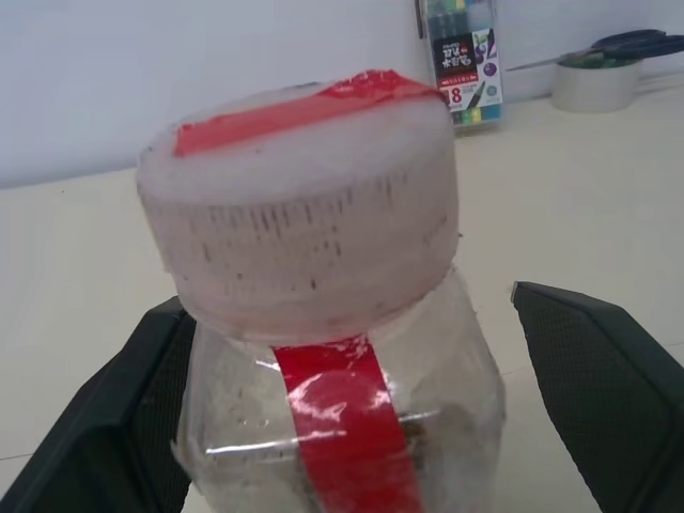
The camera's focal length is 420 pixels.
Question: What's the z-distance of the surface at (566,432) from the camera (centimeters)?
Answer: 8.2 cm

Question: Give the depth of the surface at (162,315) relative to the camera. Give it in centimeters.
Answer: 7.6 cm

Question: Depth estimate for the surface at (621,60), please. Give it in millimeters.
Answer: 447 mm

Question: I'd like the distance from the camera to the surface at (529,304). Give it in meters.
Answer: 0.094 m

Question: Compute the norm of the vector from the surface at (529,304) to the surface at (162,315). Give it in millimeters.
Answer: 77 mm

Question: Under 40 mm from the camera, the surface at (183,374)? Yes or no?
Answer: no

